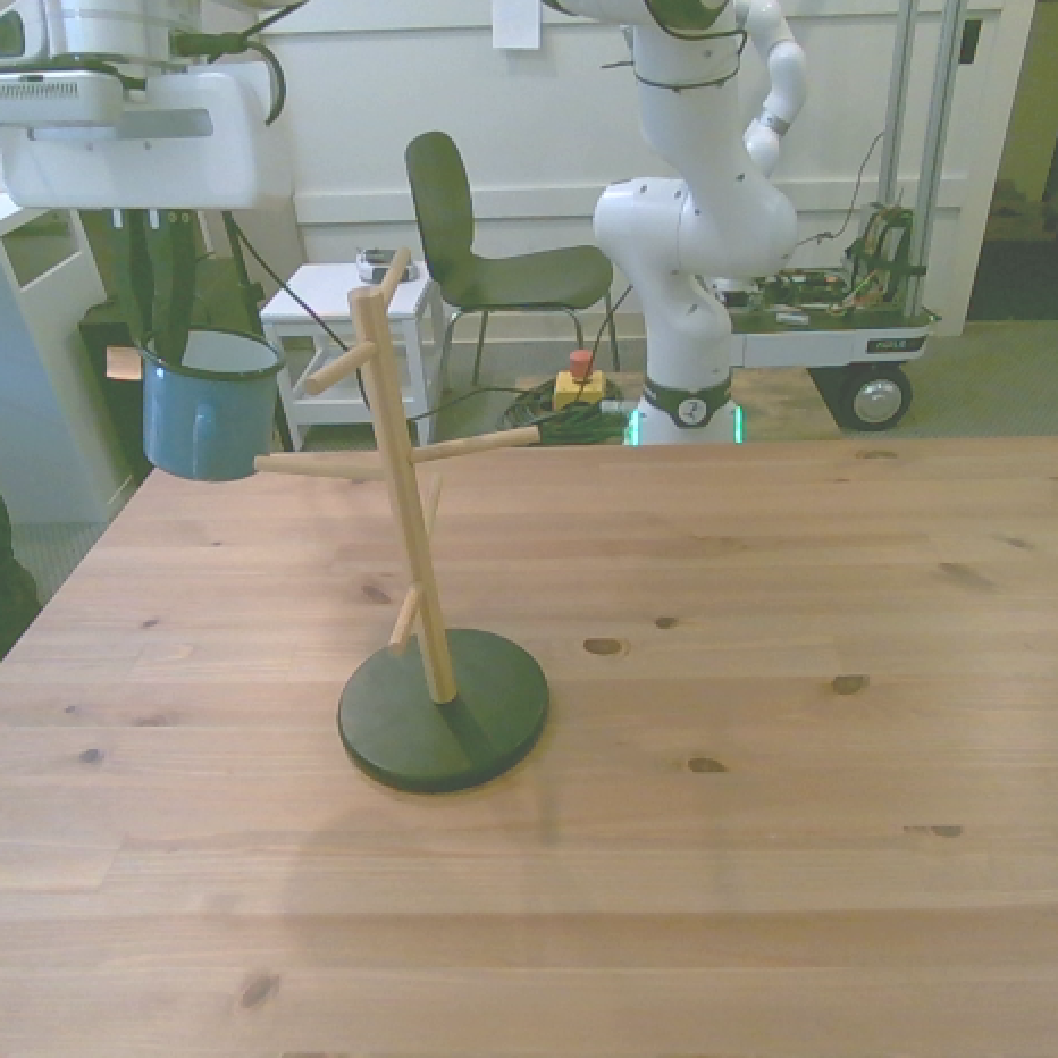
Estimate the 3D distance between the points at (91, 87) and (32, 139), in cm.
7.3
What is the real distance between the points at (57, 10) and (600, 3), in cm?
49.7
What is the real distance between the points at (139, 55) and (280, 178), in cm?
9.6
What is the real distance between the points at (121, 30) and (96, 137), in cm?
6.9
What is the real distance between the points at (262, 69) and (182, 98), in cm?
5.0
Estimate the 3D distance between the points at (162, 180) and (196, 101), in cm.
5.1
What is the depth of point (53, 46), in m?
0.495
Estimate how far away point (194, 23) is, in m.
0.516
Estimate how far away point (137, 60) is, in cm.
50.2
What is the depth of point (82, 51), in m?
0.488
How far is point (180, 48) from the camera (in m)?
0.507
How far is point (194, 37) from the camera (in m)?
0.502
